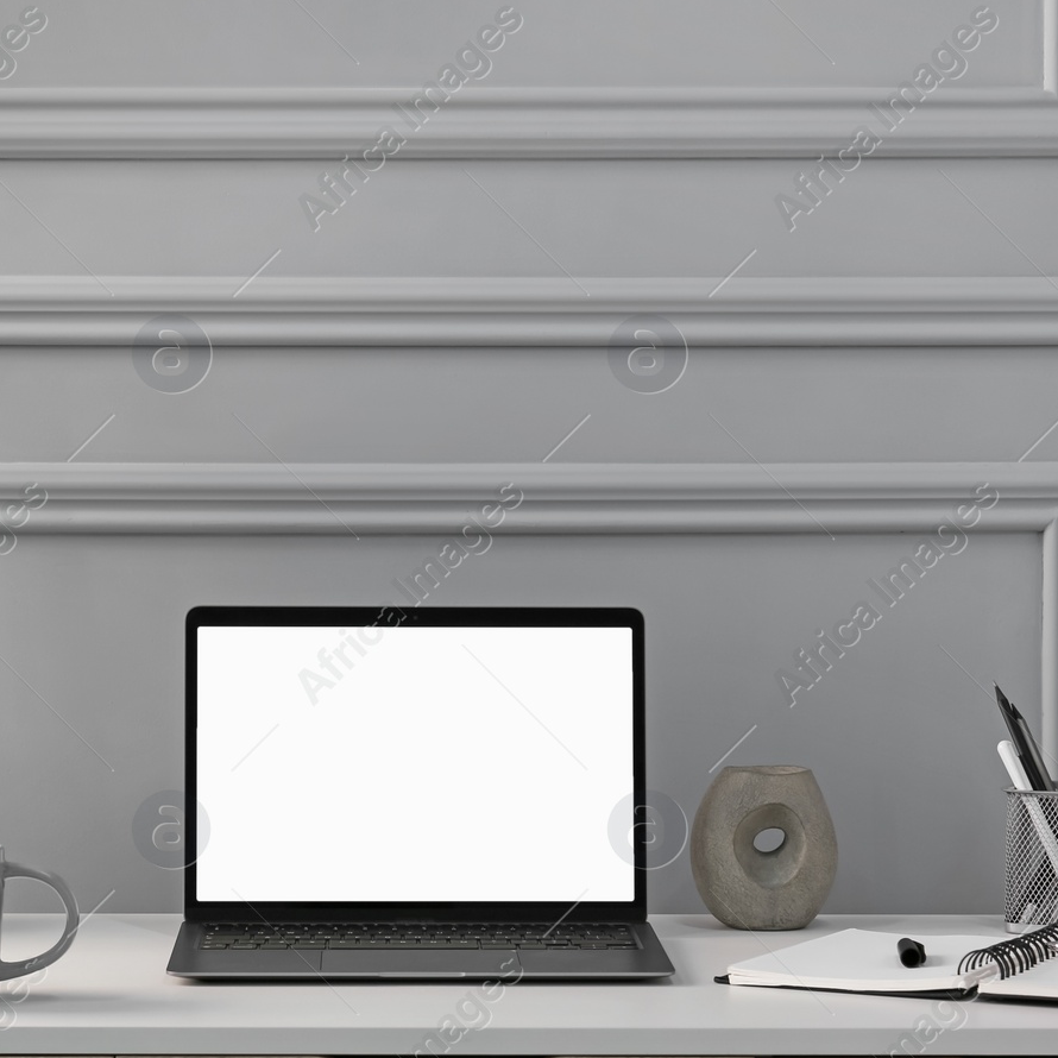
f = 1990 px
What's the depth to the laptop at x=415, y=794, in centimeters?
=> 134.2 centimeters
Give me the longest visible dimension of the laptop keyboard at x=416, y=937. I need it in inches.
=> 10.9 inches
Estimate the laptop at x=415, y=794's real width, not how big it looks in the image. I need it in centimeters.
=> 30.8 centimeters
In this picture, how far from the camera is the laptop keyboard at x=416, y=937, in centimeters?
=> 128.2 centimeters
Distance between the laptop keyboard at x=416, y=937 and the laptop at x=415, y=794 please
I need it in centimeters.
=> 10.5 centimeters
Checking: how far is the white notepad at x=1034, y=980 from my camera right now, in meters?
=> 1.164 meters
